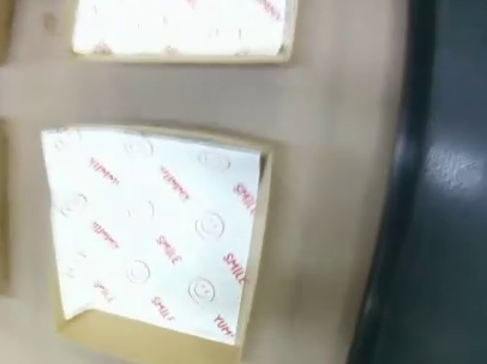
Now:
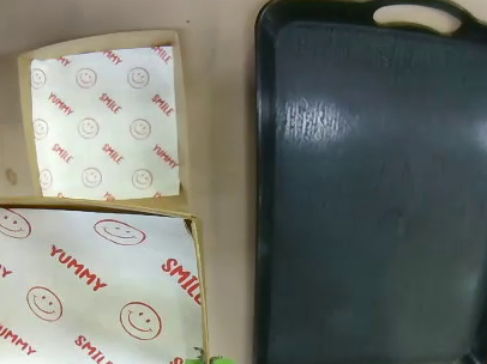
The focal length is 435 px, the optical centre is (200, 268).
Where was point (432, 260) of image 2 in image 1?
out of view
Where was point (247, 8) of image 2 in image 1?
out of view
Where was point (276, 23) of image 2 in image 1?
out of view
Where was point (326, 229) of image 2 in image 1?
out of view
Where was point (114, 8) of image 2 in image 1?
out of view
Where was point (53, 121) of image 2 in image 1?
out of view
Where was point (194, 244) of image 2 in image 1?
moved
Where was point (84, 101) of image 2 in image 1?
out of view
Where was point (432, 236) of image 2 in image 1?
out of view
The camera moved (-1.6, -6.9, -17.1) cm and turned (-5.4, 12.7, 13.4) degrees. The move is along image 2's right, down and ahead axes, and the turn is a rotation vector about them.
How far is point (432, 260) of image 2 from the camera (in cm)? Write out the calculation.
Match in image 1: out of view, so can't triangulate
Depth: about 39.7 cm
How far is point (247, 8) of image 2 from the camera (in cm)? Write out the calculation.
Match in image 1: out of view, so can't triangulate
Depth: about 30.9 cm
